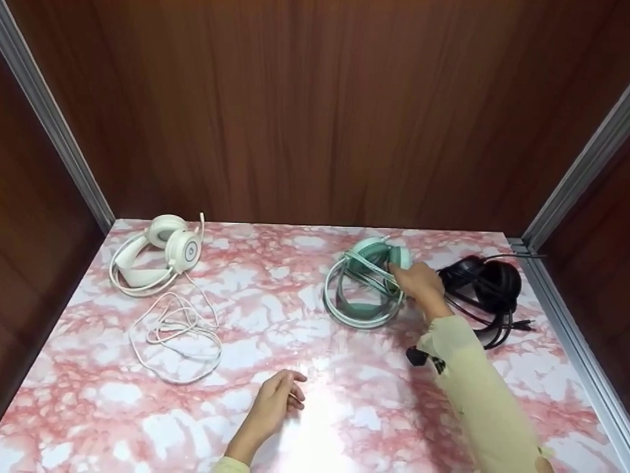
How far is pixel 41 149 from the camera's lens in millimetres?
712

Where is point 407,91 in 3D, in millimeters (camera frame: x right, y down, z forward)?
(184, -292, 725)

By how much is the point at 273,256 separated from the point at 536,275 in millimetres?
669

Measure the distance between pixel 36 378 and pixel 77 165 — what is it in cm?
48.9

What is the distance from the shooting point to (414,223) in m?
0.985

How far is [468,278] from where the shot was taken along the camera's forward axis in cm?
79.5

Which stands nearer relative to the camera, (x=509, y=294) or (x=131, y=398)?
(x=131, y=398)

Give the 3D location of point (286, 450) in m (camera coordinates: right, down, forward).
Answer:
(-0.052, 0.374, 0.597)

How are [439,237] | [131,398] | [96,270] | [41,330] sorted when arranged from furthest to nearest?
1. [439,237]
2. [96,270]
3. [41,330]
4. [131,398]

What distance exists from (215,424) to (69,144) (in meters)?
0.705

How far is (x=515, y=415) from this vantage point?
455 millimetres

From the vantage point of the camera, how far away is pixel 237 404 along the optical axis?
2.107ft

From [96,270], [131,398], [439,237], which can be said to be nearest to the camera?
[131,398]

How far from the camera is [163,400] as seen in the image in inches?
25.01

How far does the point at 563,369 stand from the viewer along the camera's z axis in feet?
2.432

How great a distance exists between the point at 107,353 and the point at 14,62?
60.6 centimetres

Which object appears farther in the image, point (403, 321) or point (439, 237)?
point (439, 237)

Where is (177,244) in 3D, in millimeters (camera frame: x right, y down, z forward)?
(-327, 18, 790)

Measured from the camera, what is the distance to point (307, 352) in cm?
72.7

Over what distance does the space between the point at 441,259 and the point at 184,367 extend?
669 millimetres

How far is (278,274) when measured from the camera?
86.1 centimetres

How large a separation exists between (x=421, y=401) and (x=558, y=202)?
0.602 m

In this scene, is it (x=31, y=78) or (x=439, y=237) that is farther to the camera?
(x=439, y=237)
